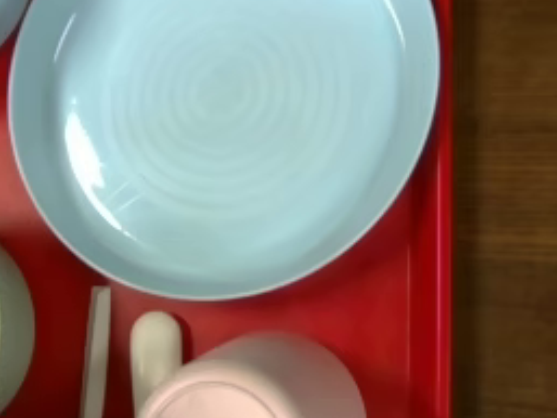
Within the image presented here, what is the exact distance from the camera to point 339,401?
247 mm

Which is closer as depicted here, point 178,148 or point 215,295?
point 215,295

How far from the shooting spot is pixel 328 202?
11.51 inches

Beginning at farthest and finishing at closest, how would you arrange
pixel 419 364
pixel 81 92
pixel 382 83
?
pixel 81 92 > pixel 382 83 > pixel 419 364

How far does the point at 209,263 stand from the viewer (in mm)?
299

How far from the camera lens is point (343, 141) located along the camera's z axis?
0.296 metres

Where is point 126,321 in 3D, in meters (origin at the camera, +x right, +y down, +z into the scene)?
(-0.066, 0.050, 0.306)

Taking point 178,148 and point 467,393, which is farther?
point 178,148

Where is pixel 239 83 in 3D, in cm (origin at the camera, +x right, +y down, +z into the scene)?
(-1.7, -5.5, 31.1)

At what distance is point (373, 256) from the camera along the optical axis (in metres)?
0.288

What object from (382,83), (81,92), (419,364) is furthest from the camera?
(81,92)

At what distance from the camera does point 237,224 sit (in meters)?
0.301

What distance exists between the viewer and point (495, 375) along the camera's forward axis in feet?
0.895

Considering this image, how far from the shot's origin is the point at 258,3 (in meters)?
0.315

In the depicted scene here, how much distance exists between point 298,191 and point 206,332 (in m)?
0.071

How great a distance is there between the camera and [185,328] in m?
0.301

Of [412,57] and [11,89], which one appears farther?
[11,89]

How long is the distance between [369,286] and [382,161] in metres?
0.051

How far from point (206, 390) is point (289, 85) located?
0.149 metres

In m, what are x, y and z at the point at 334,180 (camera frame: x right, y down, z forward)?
(0.024, -0.011, 0.294)

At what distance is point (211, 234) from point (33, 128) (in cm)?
9.4

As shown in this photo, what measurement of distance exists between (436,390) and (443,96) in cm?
11.5

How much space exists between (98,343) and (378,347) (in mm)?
120
